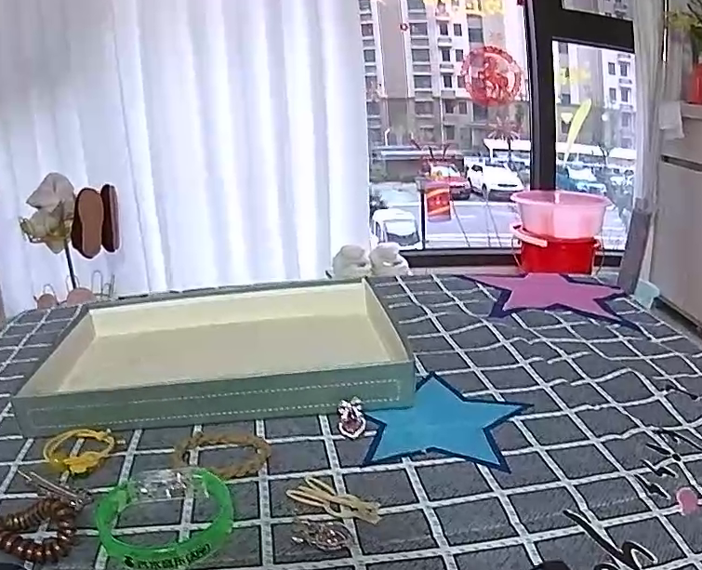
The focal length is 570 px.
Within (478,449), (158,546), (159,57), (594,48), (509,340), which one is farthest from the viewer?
(594,48)

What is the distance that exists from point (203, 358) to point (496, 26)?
2.130 metres

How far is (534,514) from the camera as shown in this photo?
0.902 ft

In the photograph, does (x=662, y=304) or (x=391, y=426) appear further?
(x=662, y=304)

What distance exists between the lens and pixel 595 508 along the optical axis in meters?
0.277

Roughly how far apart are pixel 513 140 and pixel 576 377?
201.8 cm

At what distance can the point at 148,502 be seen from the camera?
0.958ft

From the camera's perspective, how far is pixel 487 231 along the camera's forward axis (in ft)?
7.738

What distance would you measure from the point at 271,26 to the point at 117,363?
173.1cm

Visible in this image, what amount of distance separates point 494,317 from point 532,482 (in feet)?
0.909

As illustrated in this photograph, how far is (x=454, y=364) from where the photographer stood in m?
0.461

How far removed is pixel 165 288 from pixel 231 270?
10.32 inches

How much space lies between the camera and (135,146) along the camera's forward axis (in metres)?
1.957

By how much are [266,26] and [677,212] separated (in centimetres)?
167.0

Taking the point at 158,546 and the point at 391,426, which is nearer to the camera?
the point at 158,546

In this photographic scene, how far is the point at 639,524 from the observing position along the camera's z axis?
261mm

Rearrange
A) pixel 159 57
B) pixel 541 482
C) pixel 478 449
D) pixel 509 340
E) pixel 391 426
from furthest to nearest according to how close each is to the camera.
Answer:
1. pixel 159 57
2. pixel 509 340
3. pixel 391 426
4. pixel 478 449
5. pixel 541 482

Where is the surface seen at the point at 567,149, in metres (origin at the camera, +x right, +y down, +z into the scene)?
(0.916, -0.603, 2.267)

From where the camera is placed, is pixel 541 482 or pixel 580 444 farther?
pixel 580 444

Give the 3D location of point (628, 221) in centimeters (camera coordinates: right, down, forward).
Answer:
(122.8, -32.9, 233.3)

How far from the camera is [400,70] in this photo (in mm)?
2126

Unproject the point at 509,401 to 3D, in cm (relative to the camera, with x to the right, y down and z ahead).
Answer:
(11.6, 8.0, 39.8)

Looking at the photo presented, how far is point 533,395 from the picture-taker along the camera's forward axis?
1.333 ft
